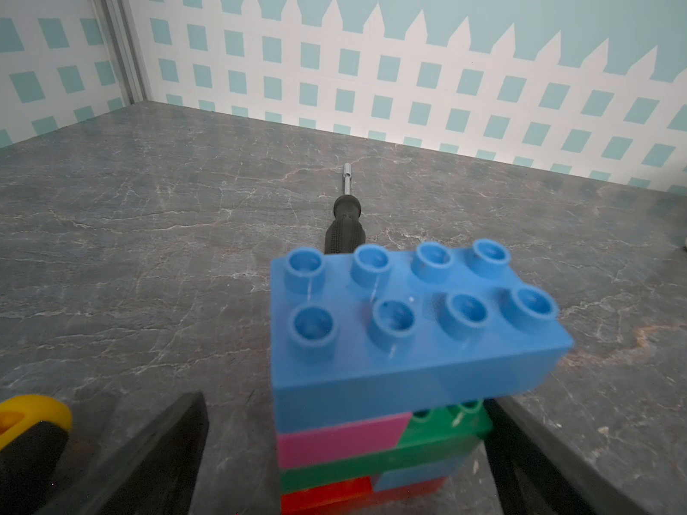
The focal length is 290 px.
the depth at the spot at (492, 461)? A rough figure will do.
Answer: 4 inches
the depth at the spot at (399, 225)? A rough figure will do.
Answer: 11 inches
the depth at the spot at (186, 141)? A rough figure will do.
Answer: 14 inches
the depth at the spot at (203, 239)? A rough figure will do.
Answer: 9 inches
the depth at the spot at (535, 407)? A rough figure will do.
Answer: 6 inches
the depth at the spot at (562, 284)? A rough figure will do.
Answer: 9 inches
